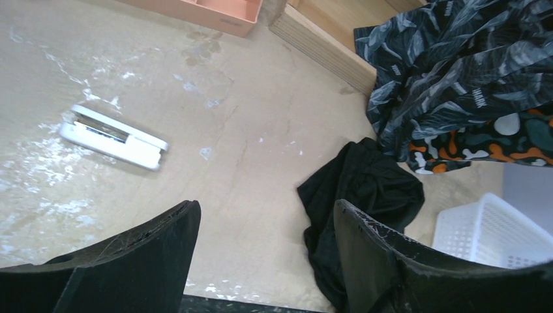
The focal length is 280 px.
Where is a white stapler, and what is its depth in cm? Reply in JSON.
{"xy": [94, 130], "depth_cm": 29.8}
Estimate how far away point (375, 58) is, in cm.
52.5
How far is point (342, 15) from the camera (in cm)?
51.7
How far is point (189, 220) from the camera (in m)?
0.13
